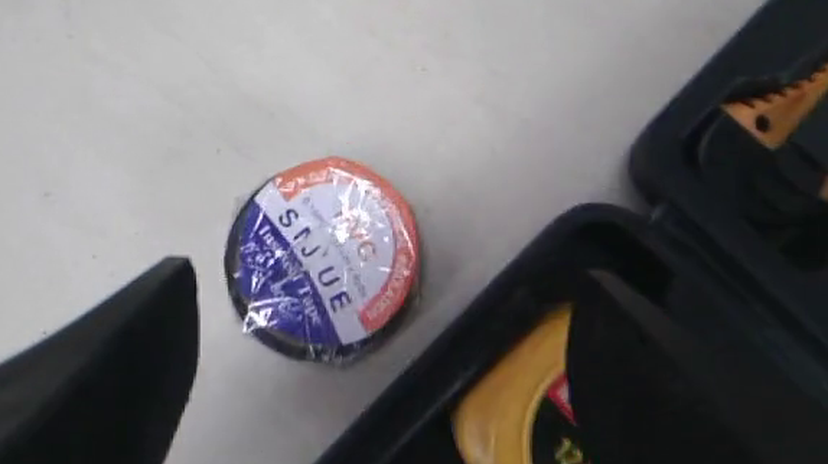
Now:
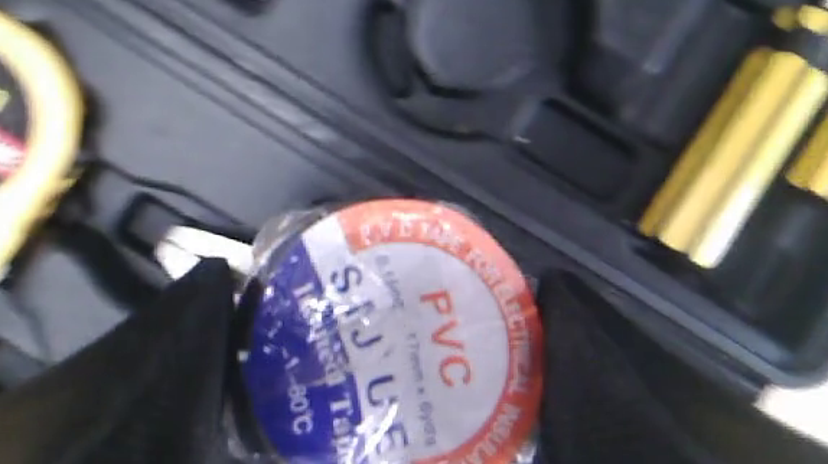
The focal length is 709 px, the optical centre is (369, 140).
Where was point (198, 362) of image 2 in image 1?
on the gripper
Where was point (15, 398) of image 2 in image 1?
on the gripper
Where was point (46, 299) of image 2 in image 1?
out of view
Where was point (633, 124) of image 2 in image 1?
out of view
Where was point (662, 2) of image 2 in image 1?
out of view
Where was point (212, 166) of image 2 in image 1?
out of view
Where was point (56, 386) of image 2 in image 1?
on the gripper
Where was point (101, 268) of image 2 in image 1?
out of view
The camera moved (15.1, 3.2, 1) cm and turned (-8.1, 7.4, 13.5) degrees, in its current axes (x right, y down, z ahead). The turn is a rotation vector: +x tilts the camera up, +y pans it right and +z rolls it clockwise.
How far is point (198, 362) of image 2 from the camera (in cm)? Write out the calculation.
Same point in image 1: it moves with the camera, so can't triangulate
Depth ≈ 9.2 cm
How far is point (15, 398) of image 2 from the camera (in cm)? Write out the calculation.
Same point in image 1: it moves with the camera, so can't triangulate
Depth ≈ 7.3 cm
